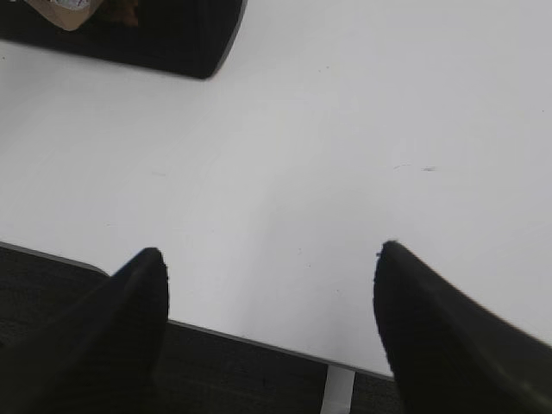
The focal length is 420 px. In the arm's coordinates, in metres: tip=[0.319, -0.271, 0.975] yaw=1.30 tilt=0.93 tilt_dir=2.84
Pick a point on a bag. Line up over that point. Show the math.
Bag: pixel (67, 15)
Where the gripper would land: (256, 368)
Gap right in the picture ~ -0.167 m
Gap up in the picture ~ 0.281 m
Picture right, in the arm's axes = (cos(yaw), sin(yaw)) = (cos(1.30), sin(1.30)) = (0.267, 0.964)
Picture up, in the arm's axes = (-sin(yaw), cos(yaw)) = (-0.964, 0.267)
Move = gap right * picture right + gap up * picture up = -0.167 * (0.267, 0.964) + 0.281 * (-0.964, 0.267) = (-0.315, -0.086) m
New position = tip + move = (0.319, -0.271) + (-0.315, -0.086) = (0.004, -0.357) m
Distance to move = sqrt((-0.315)**2 + (-0.086)**2) = 0.327 m
Lined up before moving (within 0.02 m)? 0.327 >= 0.02, so no
